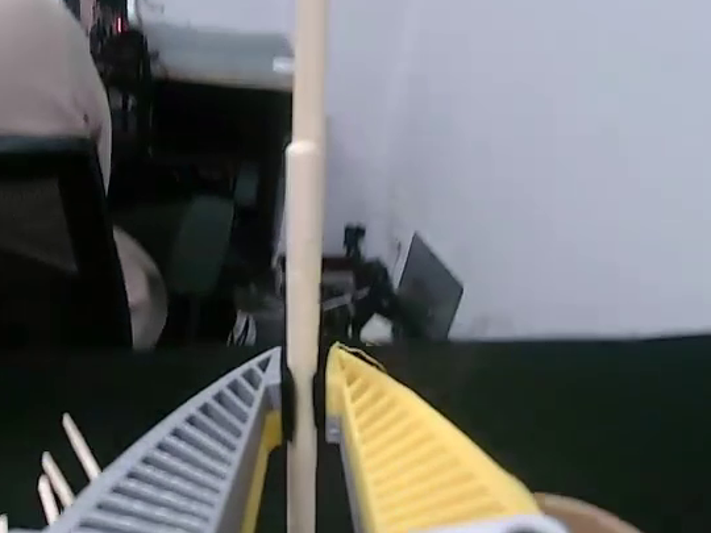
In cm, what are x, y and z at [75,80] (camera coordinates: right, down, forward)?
(-23.7, -15.7, 49.7)

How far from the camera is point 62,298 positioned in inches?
20.80

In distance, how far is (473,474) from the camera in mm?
92

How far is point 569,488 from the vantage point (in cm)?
49.8

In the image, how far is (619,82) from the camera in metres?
0.90

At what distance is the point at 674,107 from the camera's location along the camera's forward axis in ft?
2.66

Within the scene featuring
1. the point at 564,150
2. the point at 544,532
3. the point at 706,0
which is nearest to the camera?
the point at 544,532

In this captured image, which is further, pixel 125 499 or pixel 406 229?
pixel 406 229

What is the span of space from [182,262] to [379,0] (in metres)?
1.03

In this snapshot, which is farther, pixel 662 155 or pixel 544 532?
pixel 662 155

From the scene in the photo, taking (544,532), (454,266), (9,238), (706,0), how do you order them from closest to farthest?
1. (544,532)
2. (9,238)
3. (706,0)
4. (454,266)

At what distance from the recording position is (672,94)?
0.81m

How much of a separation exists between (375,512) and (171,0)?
1625mm

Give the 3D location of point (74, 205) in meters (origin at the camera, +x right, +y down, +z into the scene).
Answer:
(-0.231, -0.050, 0.484)

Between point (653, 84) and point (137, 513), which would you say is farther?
point (653, 84)

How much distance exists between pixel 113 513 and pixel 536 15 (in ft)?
3.78

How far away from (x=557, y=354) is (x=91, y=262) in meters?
0.48

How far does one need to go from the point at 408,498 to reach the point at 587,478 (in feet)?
1.58

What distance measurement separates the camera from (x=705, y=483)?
52.9 centimetres

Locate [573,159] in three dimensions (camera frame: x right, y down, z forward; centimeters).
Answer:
(35.9, -17.6, 100.4)

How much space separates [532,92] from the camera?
1097mm

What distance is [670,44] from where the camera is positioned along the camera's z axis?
2.652 feet

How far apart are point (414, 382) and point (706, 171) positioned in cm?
49.1
